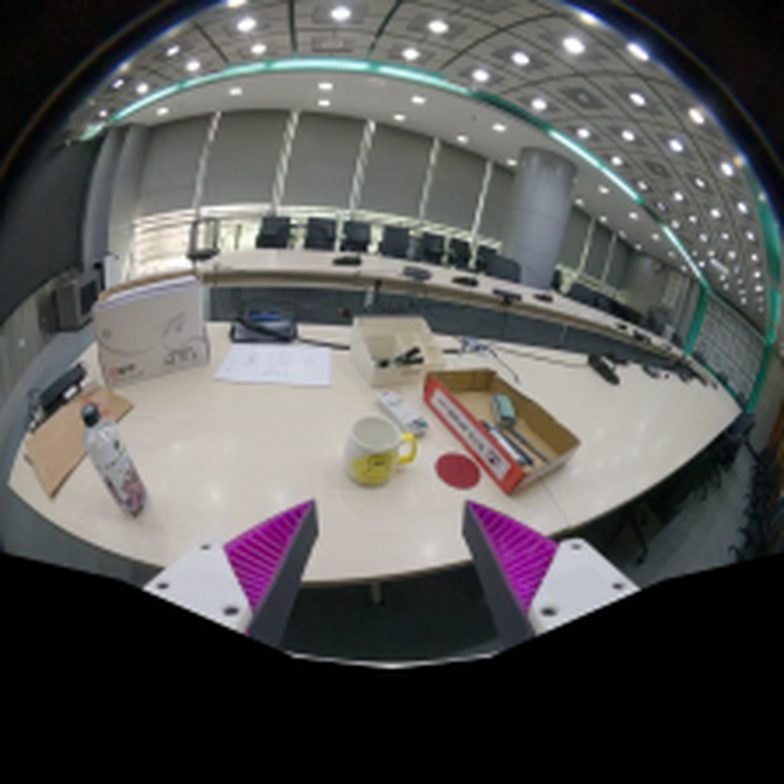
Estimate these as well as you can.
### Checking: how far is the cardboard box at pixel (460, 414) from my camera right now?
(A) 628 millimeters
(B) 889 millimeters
(A) 628 millimeters

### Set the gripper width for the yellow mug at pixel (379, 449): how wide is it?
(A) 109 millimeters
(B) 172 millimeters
(A) 109 millimeters

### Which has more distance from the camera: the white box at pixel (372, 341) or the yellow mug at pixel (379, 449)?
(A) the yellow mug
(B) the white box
(B) the white box

